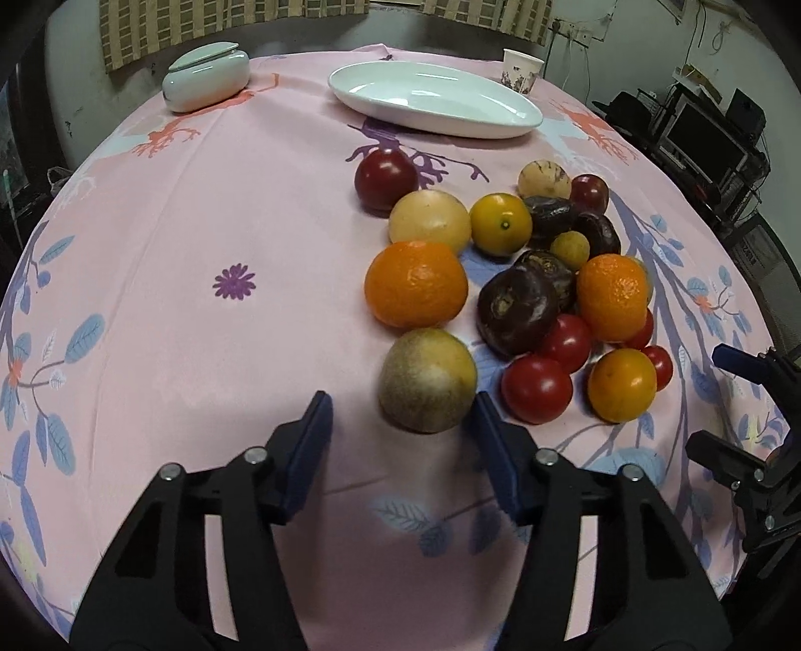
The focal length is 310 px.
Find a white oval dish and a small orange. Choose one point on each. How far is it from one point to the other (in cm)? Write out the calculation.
White oval dish: at (415, 95), depth: about 31.7 cm
Small orange: at (415, 283), depth: about 12.0 cm
Offset across the image: about 26.9 cm
Depth offset = 31.7 - 12.0 = 19.7 cm
Straight-line distance = sqrt(offset across the image^2 + depth offset^2) = sqrt(26.9^2 + 19.7^2) = 33.3 cm
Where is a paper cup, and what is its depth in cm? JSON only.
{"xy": [521, 68], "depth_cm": 35.1}
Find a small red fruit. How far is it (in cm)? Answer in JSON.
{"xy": [660, 358], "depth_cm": 13.0}
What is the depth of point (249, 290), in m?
0.148
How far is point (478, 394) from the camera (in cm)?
11.7
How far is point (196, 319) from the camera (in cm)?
13.3
